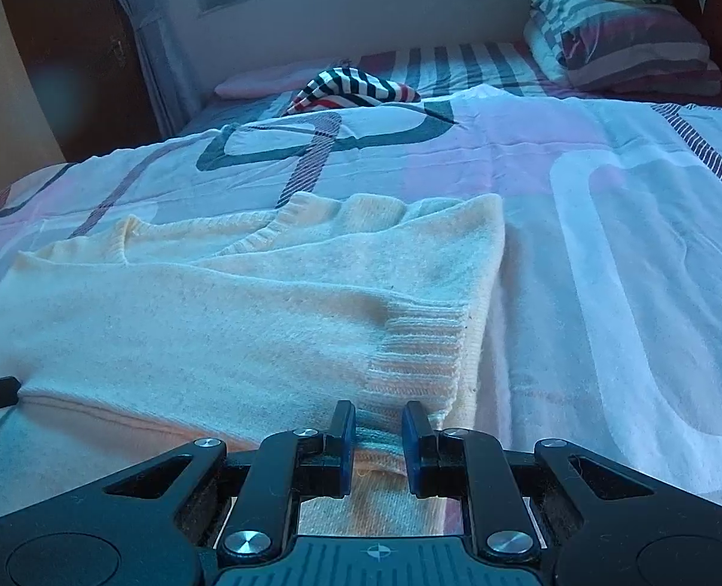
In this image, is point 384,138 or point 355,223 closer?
point 355,223

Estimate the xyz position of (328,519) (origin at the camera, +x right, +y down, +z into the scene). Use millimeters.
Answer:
(-11, 72, 128)

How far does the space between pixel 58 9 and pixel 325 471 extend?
2.610m

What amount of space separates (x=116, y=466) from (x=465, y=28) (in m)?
1.892

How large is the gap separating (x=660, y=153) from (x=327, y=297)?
0.272 m

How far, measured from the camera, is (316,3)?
5.188 feet

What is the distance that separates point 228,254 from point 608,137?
0.969 ft

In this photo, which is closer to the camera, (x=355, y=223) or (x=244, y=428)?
(x=244, y=428)

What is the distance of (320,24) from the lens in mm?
1639

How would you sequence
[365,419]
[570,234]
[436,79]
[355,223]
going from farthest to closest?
[436,79], [355,223], [570,234], [365,419]

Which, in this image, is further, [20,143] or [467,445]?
[20,143]

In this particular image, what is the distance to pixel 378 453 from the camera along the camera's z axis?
0.461 feet

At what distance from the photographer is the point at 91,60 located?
5.793 feet

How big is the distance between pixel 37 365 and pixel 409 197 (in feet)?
0.871

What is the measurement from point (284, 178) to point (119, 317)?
17.0 centimetres

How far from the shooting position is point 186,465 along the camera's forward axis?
80 mm

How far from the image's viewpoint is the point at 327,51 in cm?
170.6

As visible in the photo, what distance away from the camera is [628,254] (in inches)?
8.04

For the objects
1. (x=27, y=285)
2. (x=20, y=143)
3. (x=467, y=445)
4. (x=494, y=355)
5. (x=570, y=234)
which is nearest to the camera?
(x=467, y=445)

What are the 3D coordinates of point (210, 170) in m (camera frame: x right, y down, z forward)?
(-0.141, -0.114, 0.390)

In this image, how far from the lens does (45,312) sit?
0.876 feet

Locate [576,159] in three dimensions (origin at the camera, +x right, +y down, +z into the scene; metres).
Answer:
(0.151, -0.096, 0.281)

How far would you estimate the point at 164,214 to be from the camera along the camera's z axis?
1.142ft
